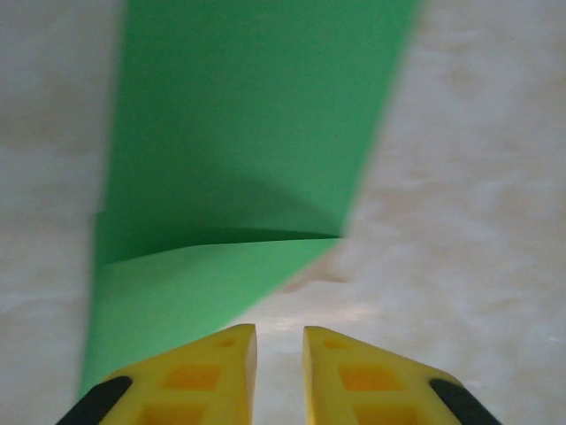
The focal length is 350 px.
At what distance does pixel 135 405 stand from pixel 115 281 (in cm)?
8.7

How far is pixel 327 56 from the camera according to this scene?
0.134 metres

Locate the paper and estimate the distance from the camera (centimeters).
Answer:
(239, 133), 13.2 centimeters

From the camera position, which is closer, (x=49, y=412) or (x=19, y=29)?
(x=19, y=29)

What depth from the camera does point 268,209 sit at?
0.141m

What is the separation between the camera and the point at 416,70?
0.144 metres

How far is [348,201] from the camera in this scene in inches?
5.87

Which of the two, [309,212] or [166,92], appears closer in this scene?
[166,92]

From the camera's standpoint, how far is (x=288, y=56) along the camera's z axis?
0.130 metres

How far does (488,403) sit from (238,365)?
19.7 centimetres

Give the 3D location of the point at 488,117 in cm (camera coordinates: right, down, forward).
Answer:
(9.6, -4.5, 15.7)

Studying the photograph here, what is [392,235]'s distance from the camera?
6.21 inches

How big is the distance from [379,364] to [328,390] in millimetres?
15

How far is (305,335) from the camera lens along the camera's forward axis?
0.085m

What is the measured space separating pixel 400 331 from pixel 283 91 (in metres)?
0.125

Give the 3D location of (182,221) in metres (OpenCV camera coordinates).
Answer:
(-0.036, 0.002, 0.134)

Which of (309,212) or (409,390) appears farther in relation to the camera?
(309,212)

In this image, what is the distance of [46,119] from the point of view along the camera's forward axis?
11.6cm
